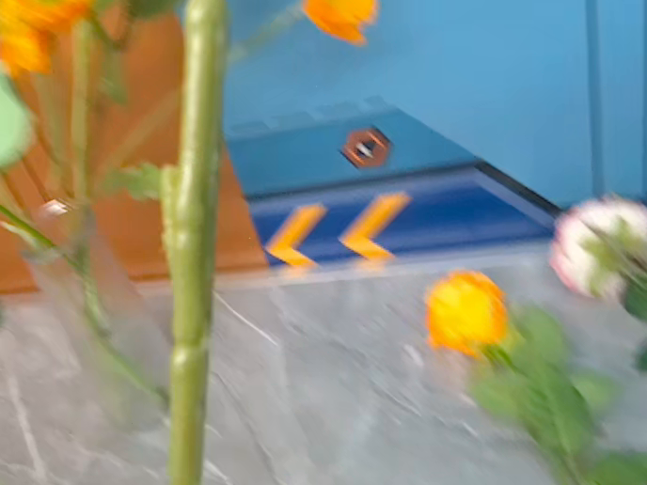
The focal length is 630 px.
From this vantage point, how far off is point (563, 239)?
58cm.
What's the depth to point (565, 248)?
Estimated at 58cm.
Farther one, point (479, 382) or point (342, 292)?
Point (342, 292) is farther.
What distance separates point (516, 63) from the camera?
The depth is 56cm.
